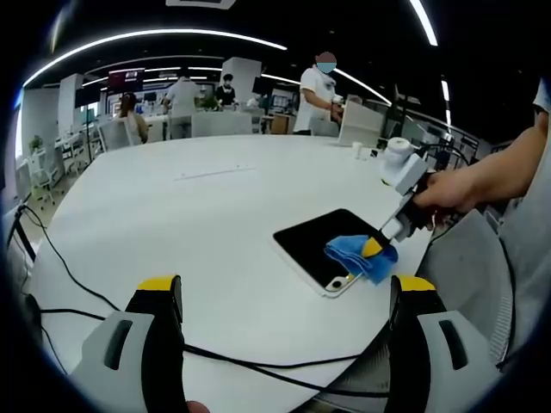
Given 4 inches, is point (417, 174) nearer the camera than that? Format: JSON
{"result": false}
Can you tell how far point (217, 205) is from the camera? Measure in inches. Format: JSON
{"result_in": 16.3}
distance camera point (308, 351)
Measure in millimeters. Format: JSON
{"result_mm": 163}
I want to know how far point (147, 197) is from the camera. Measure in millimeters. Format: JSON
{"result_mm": 393}
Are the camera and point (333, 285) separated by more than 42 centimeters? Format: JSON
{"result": false}
